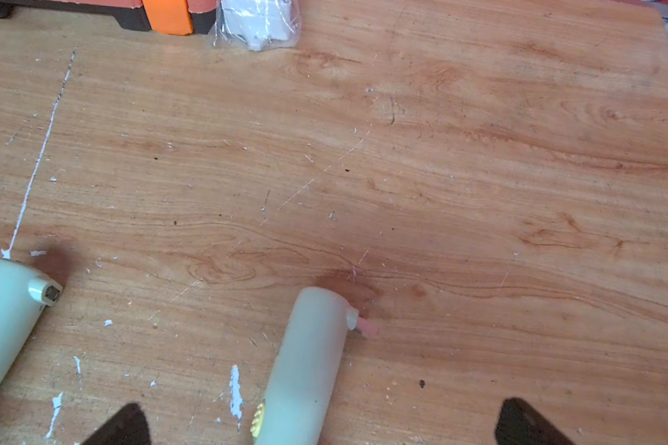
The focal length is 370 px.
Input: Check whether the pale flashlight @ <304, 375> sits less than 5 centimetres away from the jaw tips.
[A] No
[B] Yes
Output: [A]
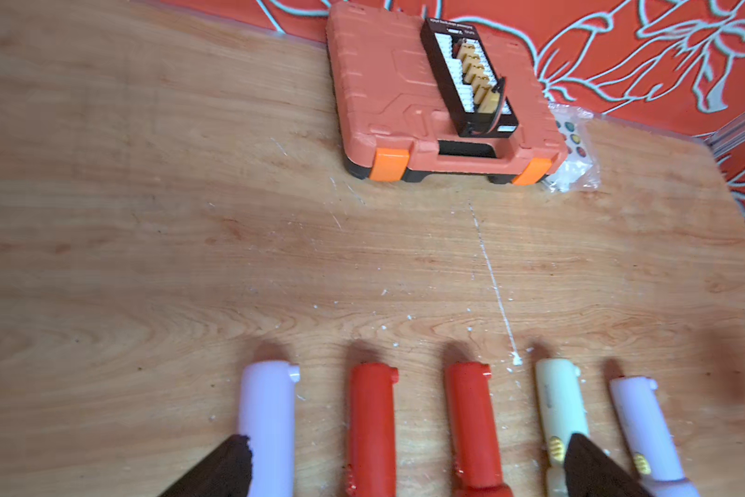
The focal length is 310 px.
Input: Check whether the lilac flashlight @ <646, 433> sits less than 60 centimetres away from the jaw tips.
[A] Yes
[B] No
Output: [A]
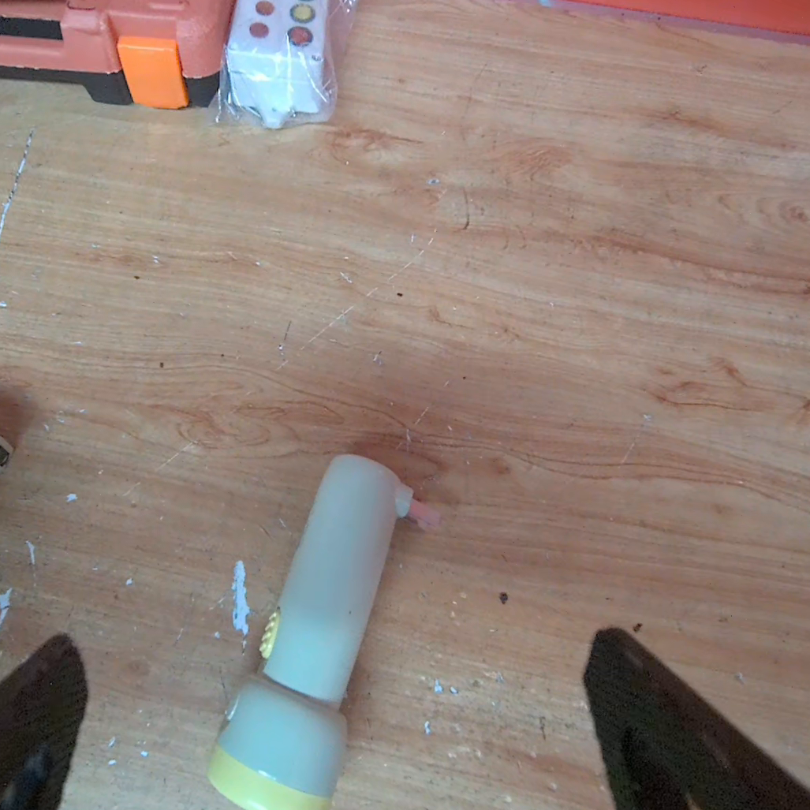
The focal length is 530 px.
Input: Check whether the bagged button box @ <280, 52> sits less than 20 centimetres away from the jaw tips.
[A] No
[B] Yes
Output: [A]
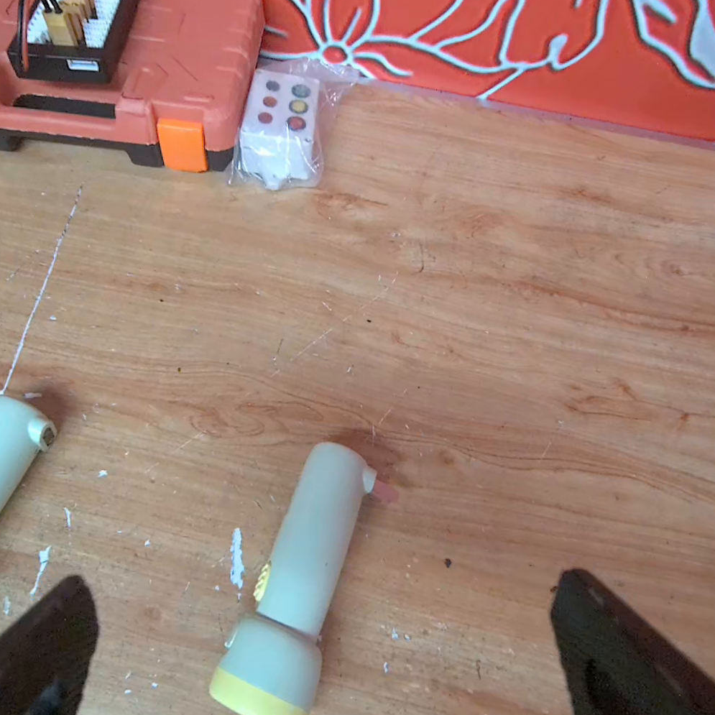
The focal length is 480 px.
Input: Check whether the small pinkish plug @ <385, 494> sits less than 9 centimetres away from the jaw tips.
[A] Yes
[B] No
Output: [B]
